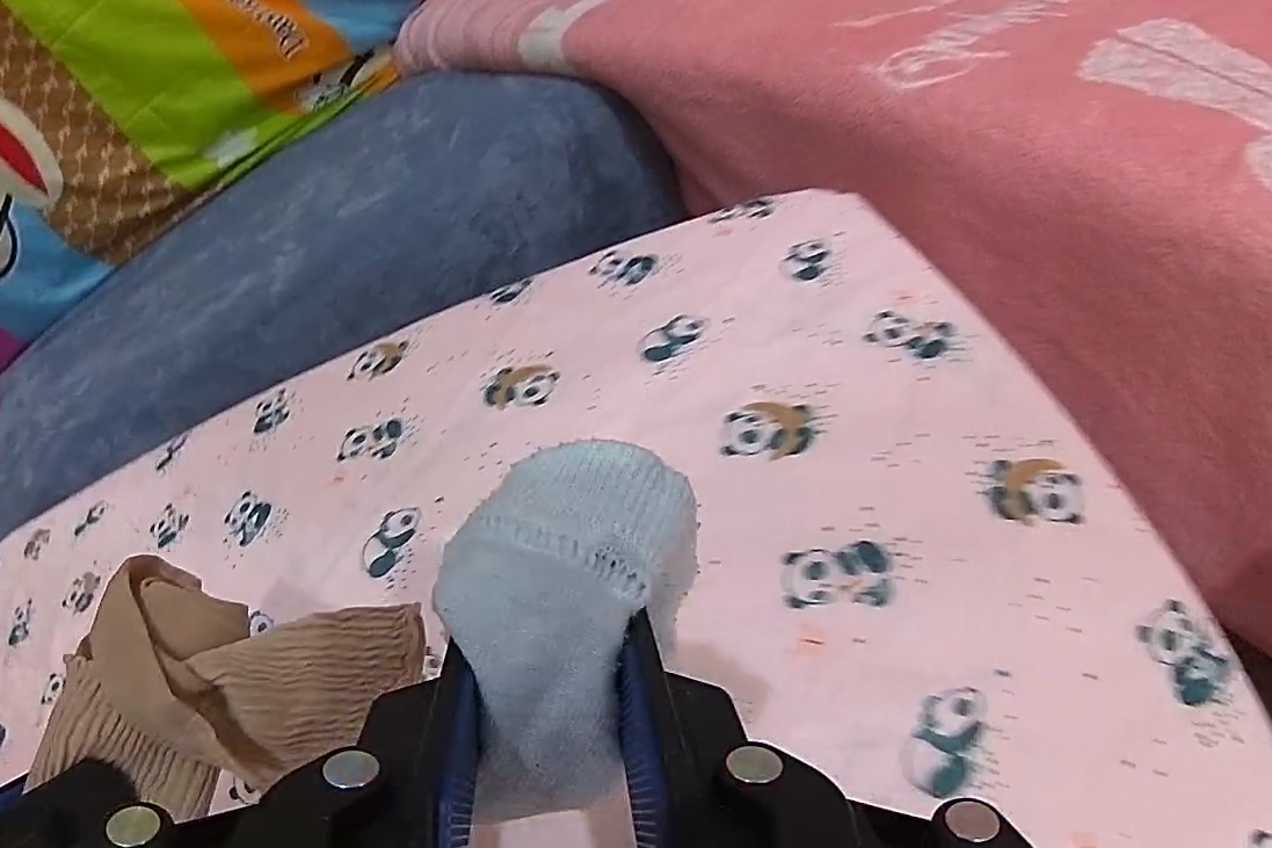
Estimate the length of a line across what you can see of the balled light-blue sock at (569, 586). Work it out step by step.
Physical size ~ 6.1 cm
Endpoints: (546, 450), (606, 793)
Size in the image = sqrt((606 - 546)**2 + (793 - 450)**2) = 348 px
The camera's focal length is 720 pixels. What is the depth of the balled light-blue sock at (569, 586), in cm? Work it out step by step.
Depth = focal length * physical size / size in the image = 720 * 6.1 / 348 = 12.6 cm
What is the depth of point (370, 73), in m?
0.824
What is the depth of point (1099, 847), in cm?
12.7
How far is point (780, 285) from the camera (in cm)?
30.9
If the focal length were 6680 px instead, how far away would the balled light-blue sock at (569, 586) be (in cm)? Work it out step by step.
Depth = focal length * physical size / size in the image = 6680 * 6.1 / 348 = 117.1 cm
